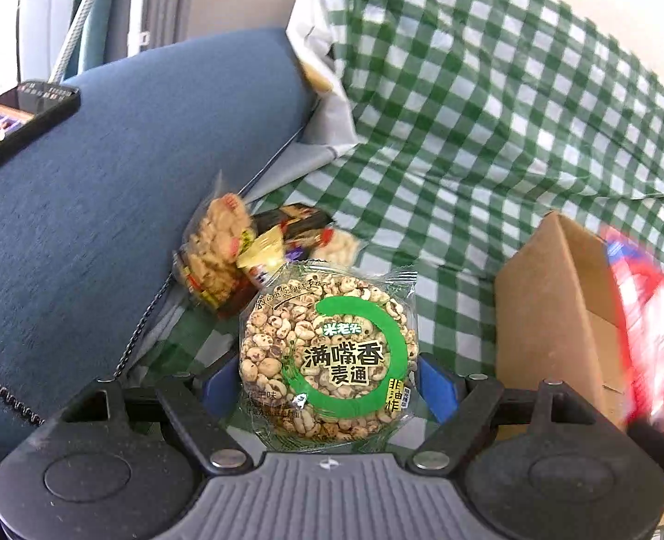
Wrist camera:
<question>Depth-wise, which is further back, the spot at [231, 27] or the spot at [196, 285]?</question>
<answer>The spot at [231, 27]</answer>
<question>What is the distance between the camera and the spot at [115, 377]? A rough figure will do.</question>
<answer>7 inches</answer>
<question>Estimate the distance from the camera to the spot at [88, 152]. A rough figure will do.</question>
<answer>6 inches</answer>
<question>Distance of the spot at [409, 43] from camera < 40 inches? (Y/N)</question>
<answer>Y</answer>
<question>How far is the spot at [88, 152] located from the spot at [196, 285]? A rough figure will do.</question>
<answer>5 inches</answer>
<question>What is the depth value of the spot at [273, 55]? A rough figure will do.</question>
<answer>14 inches</answer>
